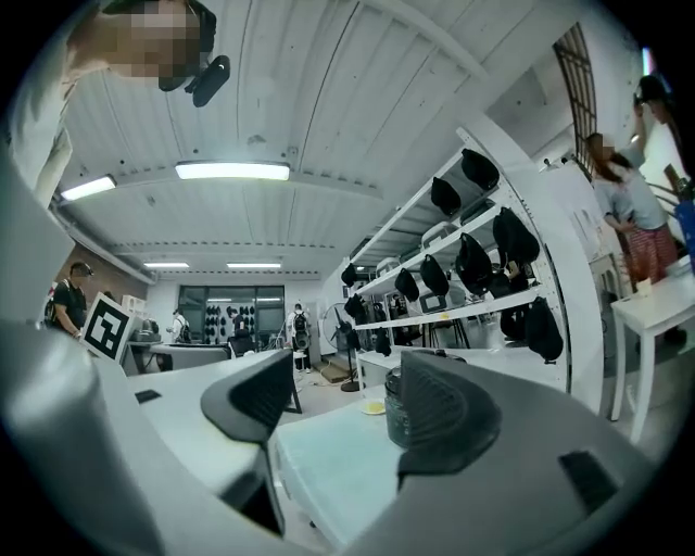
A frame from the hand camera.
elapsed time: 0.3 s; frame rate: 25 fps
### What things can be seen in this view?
White shelves, black caps or bags, tables, a jar, a fan, people, ceiling lights, a marker board

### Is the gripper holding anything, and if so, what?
No, its black jaws are open and don't appear to be holding anything.

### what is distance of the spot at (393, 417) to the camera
1.1 feet

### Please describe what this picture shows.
A fisheye view from a gripper with black ridged jaws shows a workshop-like room with white shelves hung with dark items, a pale table with a jar, ceiling lights and several people.

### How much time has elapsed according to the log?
0.3 s

